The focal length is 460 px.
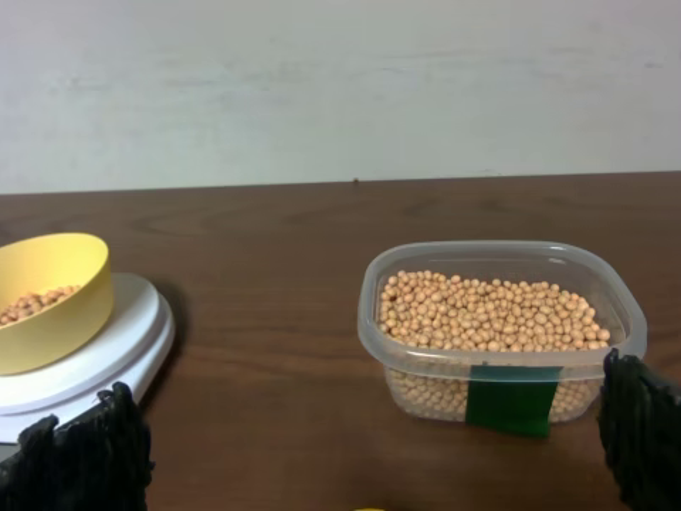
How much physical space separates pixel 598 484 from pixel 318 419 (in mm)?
165

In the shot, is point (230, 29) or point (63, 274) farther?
point (230, 29)

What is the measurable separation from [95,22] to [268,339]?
45.5 centimetres

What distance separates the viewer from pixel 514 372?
0.752 feet

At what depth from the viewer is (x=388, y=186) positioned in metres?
0.60

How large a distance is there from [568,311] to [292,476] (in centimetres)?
19.8

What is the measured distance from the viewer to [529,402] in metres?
0.25

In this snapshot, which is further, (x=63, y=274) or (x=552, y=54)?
(x=552, y=54)

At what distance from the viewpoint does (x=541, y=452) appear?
0.27 metres

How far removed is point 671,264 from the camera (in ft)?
1.32

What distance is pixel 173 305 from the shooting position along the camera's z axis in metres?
0.42

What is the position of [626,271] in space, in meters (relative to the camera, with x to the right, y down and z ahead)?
(0.256, 0.015, 0.402)

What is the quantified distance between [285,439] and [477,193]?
39.0 centimetres

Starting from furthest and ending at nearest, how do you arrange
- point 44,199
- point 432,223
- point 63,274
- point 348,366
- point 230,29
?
point 44,199, point 230,29, point 432,223, point 63,274, point 348,366

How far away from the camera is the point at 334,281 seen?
1.407ft

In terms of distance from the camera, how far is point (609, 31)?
49.2 centimetres

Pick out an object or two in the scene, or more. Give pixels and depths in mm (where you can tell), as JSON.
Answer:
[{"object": "clear tub", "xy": [502, 251]}, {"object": "bowl", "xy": [21, 327], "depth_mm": 278}]

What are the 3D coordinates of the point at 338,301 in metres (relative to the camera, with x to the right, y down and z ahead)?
(-0.002, 0.040, 0.403)
